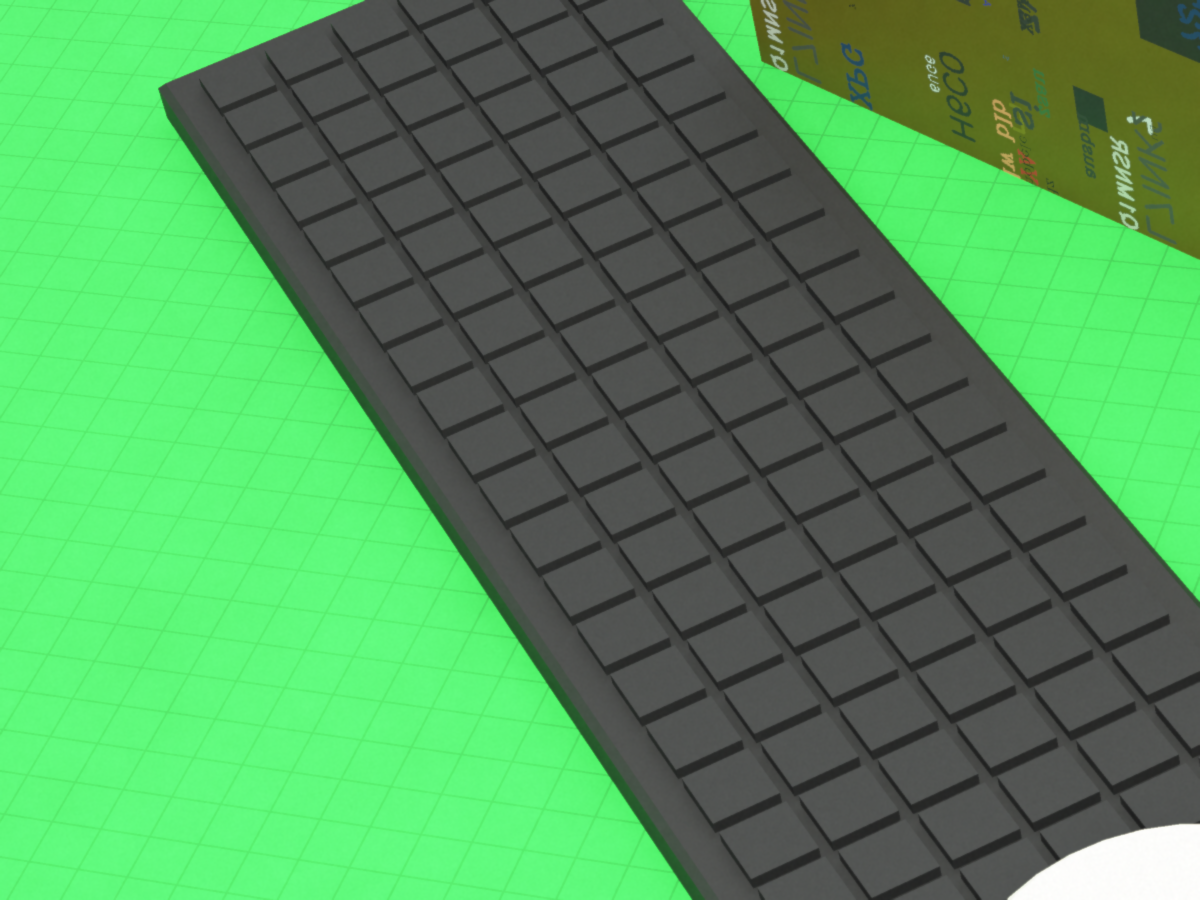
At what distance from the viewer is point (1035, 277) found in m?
1.14

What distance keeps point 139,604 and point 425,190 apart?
139 mm

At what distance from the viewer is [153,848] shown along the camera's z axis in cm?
105.2

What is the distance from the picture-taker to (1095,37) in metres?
1.11

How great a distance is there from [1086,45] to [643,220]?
0.391 feet

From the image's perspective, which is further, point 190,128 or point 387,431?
point 190,128

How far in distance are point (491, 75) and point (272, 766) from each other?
0.751ft

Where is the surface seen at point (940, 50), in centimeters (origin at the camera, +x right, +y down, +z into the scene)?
(8.4, -9.8, 116.2)

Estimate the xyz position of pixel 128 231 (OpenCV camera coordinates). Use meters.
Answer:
(-0.122, -0.057, 1.221)

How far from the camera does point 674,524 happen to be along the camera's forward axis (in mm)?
1075

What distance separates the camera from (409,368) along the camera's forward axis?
44.60 inches

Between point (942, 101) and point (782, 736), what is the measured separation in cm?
22.0

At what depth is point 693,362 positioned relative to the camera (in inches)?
43.92

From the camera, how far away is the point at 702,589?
105.7cm

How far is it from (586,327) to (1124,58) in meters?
0.14

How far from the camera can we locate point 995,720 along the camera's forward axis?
39.79 inches

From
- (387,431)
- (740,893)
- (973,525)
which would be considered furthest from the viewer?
(387,431)

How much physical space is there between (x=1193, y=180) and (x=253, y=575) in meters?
0.24

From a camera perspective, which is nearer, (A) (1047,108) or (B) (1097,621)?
(B) (1097,621)

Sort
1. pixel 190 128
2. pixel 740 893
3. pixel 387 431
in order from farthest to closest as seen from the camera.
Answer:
pixel 190 128
pixel 387 431
pixel 740 893

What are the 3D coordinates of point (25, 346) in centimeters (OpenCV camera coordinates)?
(-14.5, -2.6, 119.3)

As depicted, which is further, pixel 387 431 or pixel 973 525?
pixel 387 431

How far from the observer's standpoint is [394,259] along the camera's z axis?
45.86 inches
